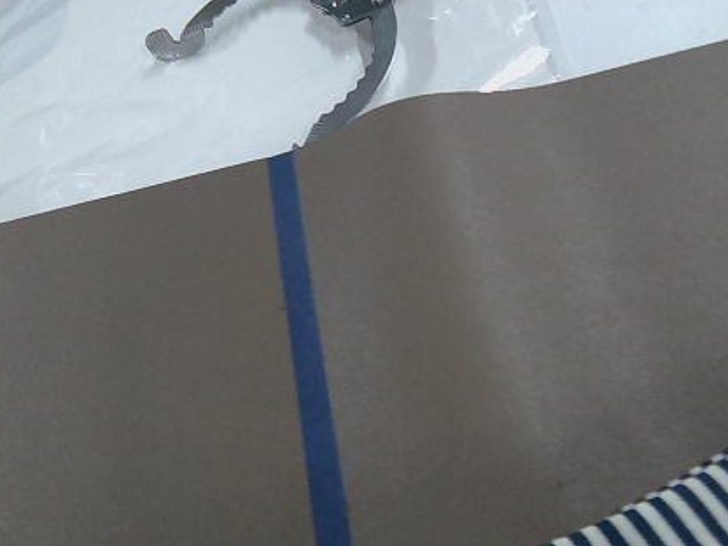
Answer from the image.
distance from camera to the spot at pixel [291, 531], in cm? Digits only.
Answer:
22.8
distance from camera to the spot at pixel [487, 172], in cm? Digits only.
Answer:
27.3
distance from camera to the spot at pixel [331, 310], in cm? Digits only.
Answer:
25.9
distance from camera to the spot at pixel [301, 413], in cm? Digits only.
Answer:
24.5
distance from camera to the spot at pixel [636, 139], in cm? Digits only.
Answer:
26.8
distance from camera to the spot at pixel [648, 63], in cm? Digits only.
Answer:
28.3
